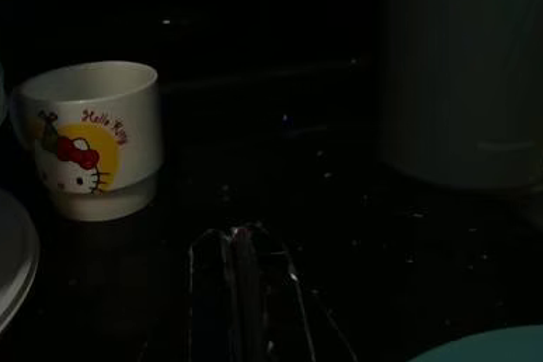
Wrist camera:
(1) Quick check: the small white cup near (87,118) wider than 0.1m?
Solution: No
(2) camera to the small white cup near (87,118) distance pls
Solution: 31.5cm
